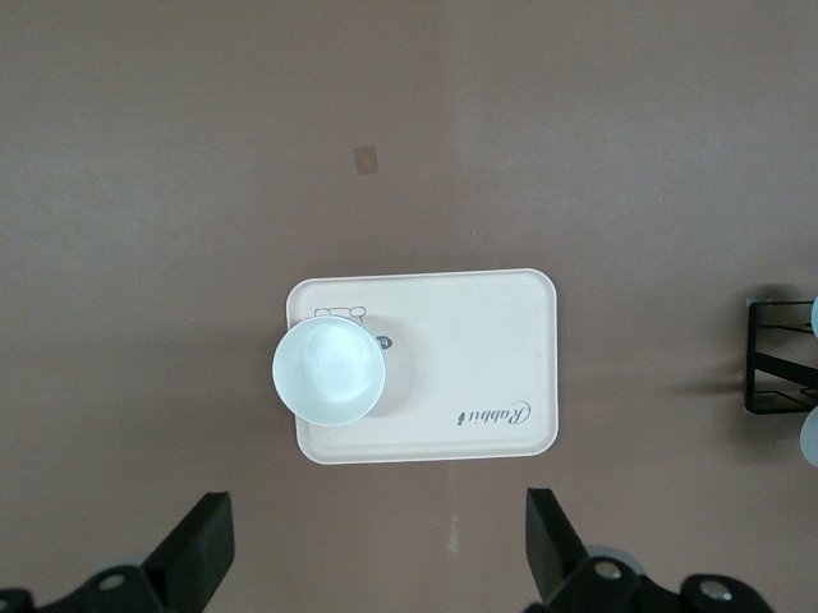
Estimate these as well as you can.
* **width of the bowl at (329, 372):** 11.8 cm
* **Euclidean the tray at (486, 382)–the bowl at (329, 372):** 18.2 cm
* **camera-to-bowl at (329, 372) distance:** 56.4 cm
